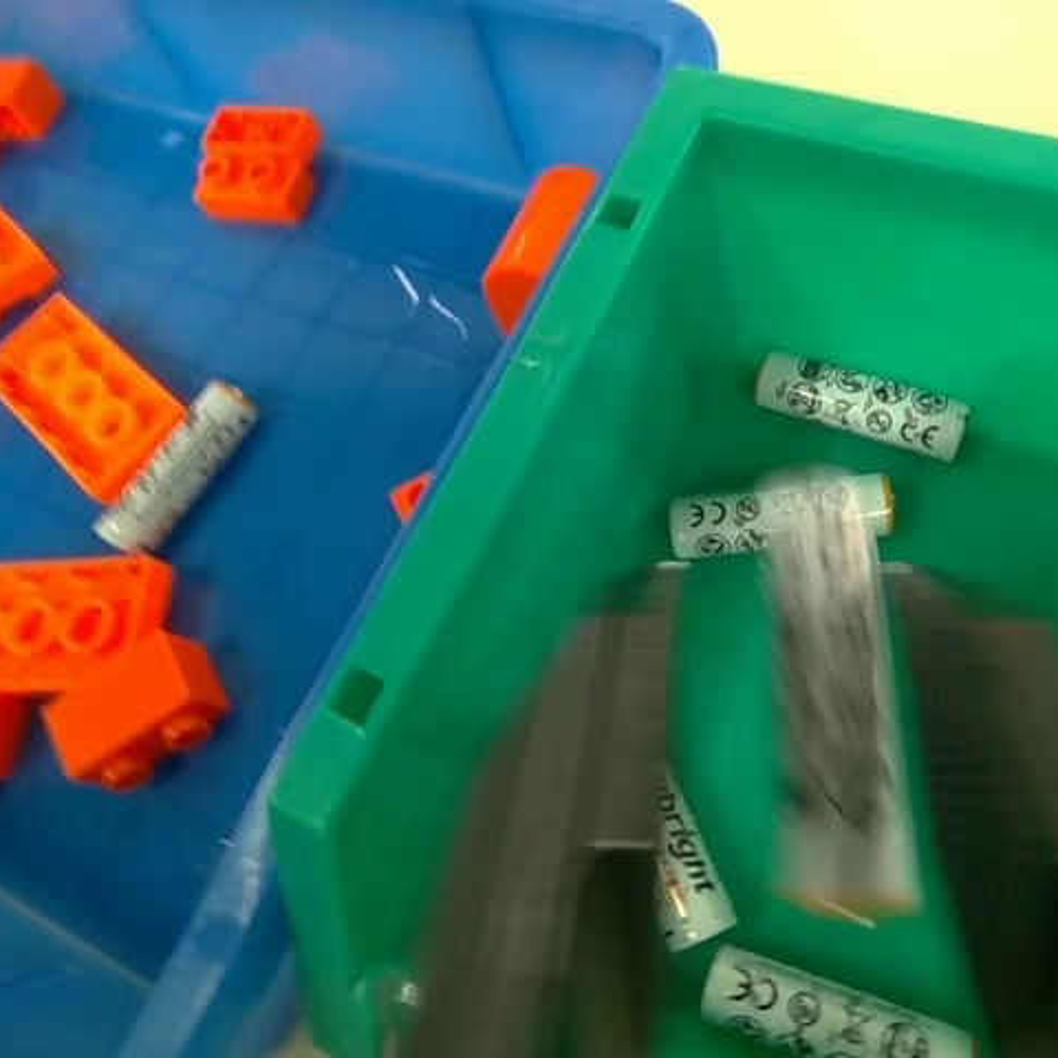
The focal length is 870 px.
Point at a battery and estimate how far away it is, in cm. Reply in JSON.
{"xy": [869, 406], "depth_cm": 20.1}
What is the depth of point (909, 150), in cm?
14.3
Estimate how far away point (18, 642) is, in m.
0.20
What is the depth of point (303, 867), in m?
0.11
